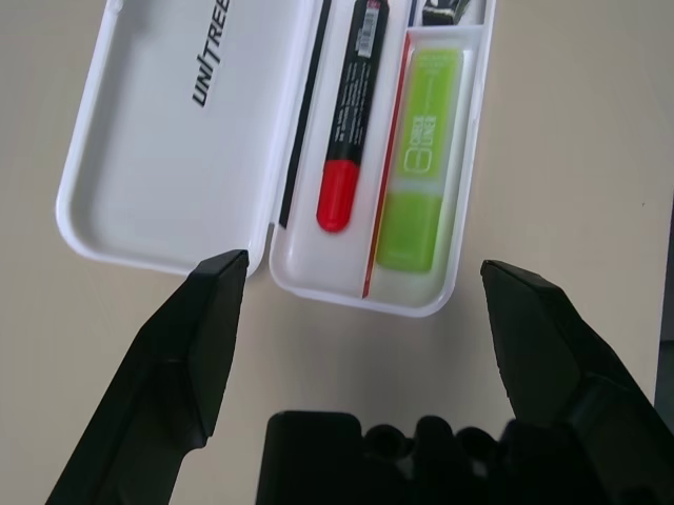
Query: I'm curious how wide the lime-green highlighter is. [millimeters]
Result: 25 millimetres
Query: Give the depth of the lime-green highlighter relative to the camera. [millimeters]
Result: 186 millimetres
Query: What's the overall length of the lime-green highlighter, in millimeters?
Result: 108 millimetres
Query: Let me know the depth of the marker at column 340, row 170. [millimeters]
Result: 197 millimetres
